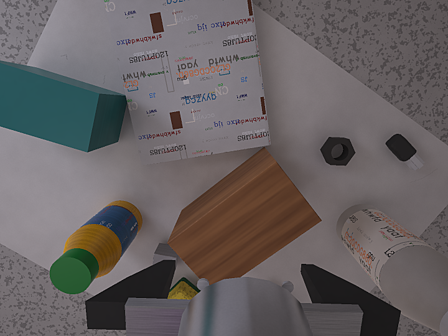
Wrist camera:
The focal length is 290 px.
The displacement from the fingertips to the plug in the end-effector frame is 0.163 m to the right, 0.049 m up and 0.119 m forward.
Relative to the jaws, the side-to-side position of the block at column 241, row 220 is 0.005 m to the right.
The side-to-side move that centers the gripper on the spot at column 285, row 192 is 0.039 m to the right.
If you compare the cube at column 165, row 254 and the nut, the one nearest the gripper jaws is the cube.
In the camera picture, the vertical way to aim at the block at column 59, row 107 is up.
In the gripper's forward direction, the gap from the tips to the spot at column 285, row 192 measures 0.058 m.
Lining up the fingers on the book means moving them 0.040 m to the left and 0.117 m up.
